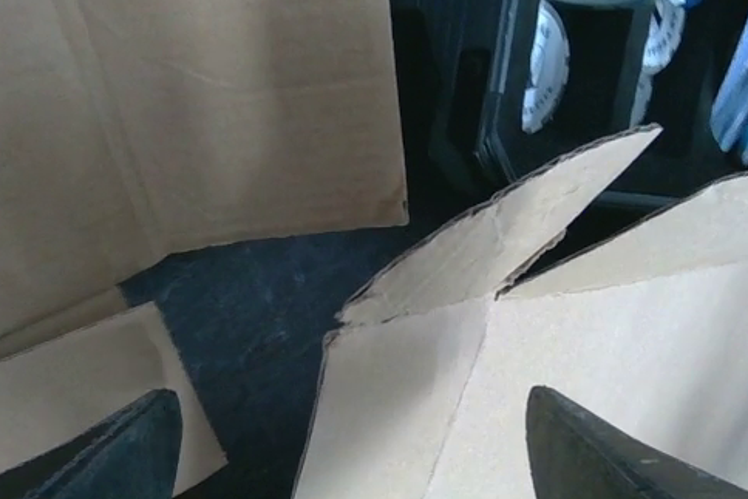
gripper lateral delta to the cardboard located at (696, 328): Right 16.0cm.
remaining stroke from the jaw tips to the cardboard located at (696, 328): 10.8cm.
